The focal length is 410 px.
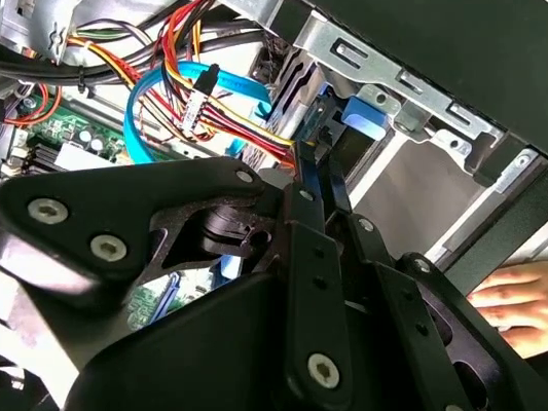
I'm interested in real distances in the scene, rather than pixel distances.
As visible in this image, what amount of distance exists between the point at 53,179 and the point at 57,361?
1.34 inches

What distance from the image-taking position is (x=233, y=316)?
7.7 cm

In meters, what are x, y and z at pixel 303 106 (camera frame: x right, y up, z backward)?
(0.012, 0.039, -0.160)

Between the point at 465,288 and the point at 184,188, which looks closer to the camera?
the point at 184,188

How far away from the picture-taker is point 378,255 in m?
0.115

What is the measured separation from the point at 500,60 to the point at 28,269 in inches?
5.44

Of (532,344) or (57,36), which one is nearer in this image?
(57,36)

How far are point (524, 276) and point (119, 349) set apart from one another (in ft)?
1.393

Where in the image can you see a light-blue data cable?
(135,112)

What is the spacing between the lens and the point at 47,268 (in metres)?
0.067

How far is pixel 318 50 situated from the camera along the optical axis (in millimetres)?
128

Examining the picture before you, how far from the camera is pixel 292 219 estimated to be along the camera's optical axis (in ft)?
0.344

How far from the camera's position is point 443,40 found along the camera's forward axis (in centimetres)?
12.2

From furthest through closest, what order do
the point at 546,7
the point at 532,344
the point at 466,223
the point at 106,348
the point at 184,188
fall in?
the point at 532,344 > the point at 466,223 > the point at 546,7 > the point at 184,188 > the point at 106,348

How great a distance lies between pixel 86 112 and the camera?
30.3cm

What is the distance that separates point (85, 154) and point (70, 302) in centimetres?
26.6

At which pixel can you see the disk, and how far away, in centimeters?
(303, 108), 16.0 centimeters

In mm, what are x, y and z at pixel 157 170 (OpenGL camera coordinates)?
(-28, 8, -97)

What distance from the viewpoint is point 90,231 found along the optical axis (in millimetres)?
72
